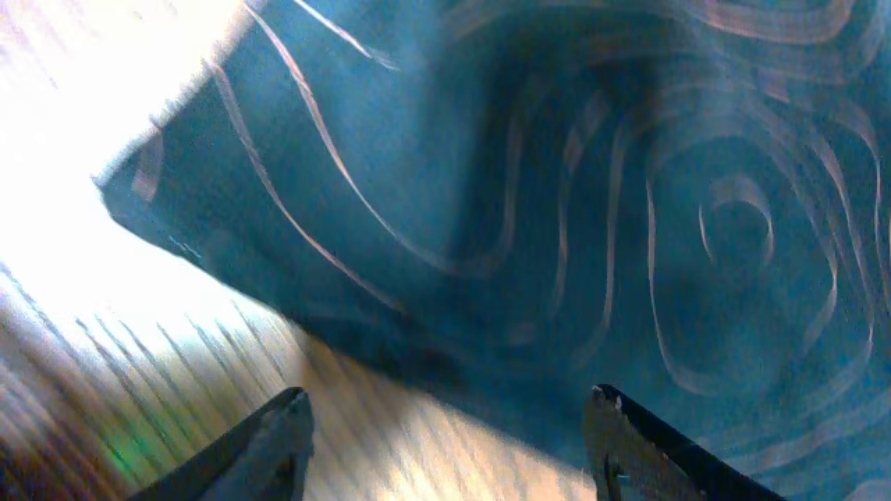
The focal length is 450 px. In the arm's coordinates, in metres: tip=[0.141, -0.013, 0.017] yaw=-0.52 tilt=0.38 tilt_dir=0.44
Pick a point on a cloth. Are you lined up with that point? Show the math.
Cloth: pixel (546, 194)
Spot straight below the gripper: (420, 358)
Error right in the picture ≈ 0.034 m
Error up in the picture ≈ 0.045 m
Picture right, in the arm's axes = (cos(yaw), sin(yaw)) = (cos(-0.52), sin(-0.52)) = (0.868, -0.497)
Picture up, in the arm's axes = (-sin(yaw), cos(yaw)) = (0.497, 0.868)
Move = error right · picture right + error up · picture up = 0.034 · (0.868, -0.497) + 0.045 · (0.497, 0.868) = (0.052, 0.022) m
Target = tip + move = (0.141, -0.013) + (0.052, 0.022) = (0.193, 0.009) m
Distance to move = √(0.052² + 0.022²) = 0.056 m
Lined up (within 0.02 m)? 0.056 ≥ 0.02, so no
